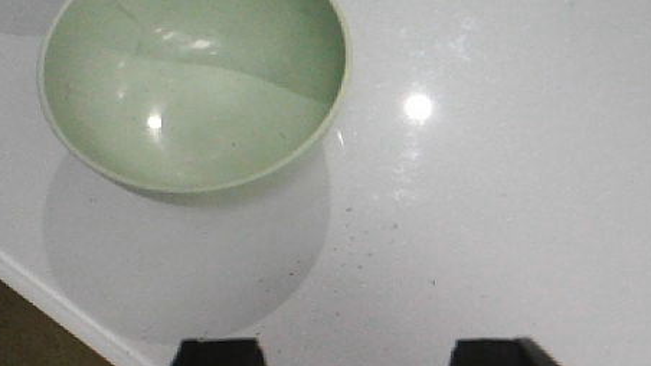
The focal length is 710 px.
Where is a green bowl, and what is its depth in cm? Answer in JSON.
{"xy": [193, 61], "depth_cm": 35.7}
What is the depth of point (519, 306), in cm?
32.5
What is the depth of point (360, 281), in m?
0.328
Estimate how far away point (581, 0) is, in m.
0.401
